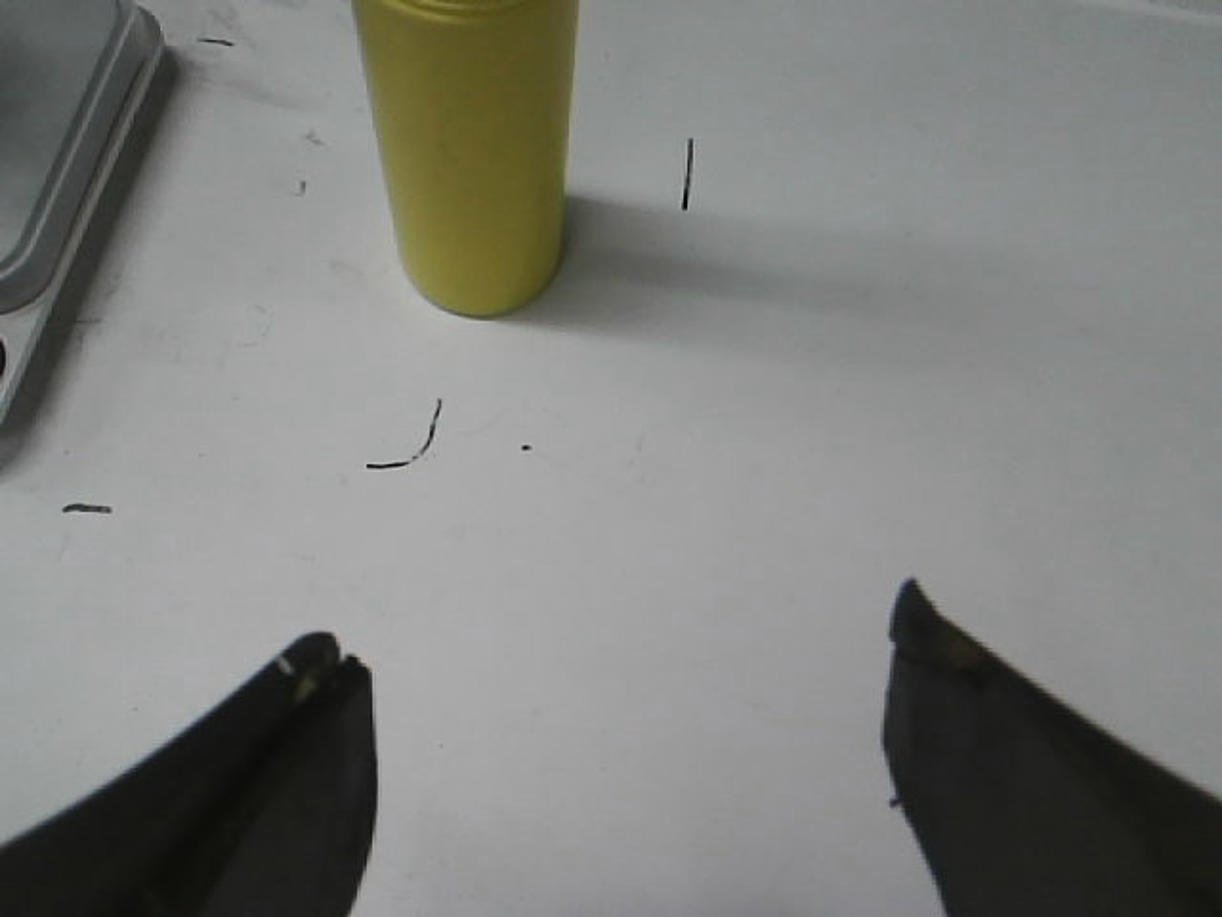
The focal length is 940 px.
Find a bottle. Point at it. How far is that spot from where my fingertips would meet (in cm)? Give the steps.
Where the fingertips would meet: pixel (629, 694), depth ≈ 11.7 cm
Bottle: pixel (468, 77), depth ≈ 25.4 cm
Forward = object depth − fingertip depth = 25.4 − 11.7 = 13.7 cm
Right of the fingertips ≈ -4.0 cm
Down from the fingertips ≈ -12.8 cm
Total distance = √(forward² + right² + down²) = √(13.7² + (-4.0)² + (-12.8)²) = 19.2 cm
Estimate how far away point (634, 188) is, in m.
0.397
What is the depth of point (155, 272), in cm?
35.8
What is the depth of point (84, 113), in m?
0.342
